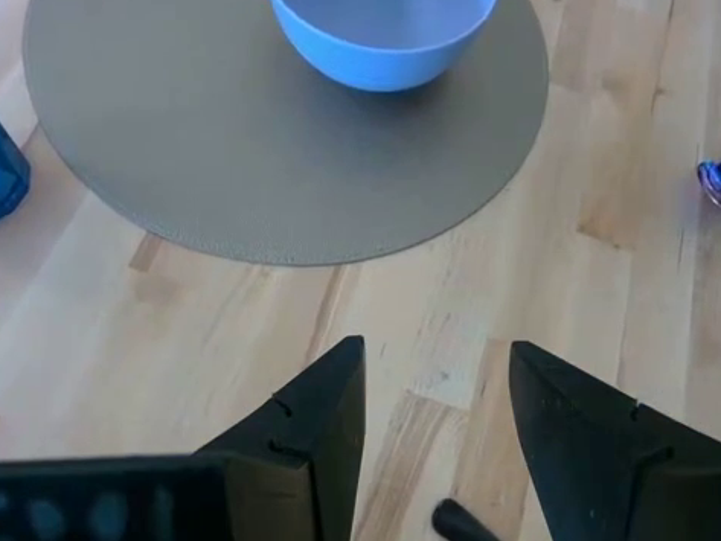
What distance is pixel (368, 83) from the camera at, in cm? Approximately 31.2 cm.
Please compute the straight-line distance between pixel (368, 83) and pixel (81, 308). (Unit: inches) Somewhere around 8.5 in.
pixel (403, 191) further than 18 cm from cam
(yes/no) yes
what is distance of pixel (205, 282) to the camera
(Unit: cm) It's 30.3 cm away.
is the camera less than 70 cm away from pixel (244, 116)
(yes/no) yes
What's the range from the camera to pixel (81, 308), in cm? It's 29.4 cm away.
